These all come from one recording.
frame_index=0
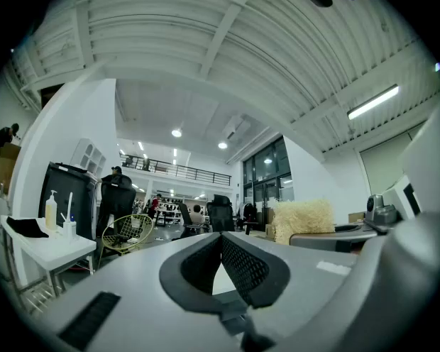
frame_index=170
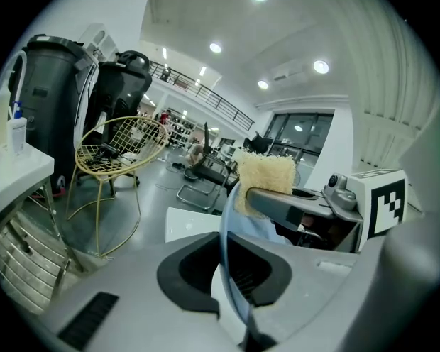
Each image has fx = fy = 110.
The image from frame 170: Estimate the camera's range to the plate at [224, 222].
Somewhere near 0.10 m.
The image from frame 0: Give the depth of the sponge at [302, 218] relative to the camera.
Approximately 0.11 m.
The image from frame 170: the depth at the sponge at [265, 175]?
Maybe 0.13 m.
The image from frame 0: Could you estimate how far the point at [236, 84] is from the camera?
Estimated at 1.31 m.
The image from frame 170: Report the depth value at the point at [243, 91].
Maybe 5.25 m.
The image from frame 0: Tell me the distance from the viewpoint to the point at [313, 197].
It's 2.74 m away.
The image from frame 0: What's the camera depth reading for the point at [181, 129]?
5.86 m.
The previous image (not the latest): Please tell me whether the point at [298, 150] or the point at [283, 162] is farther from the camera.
The farther one is the point at [283, 162].
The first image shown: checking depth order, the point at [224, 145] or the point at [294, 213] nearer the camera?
The point at [294, 213] is nearer.
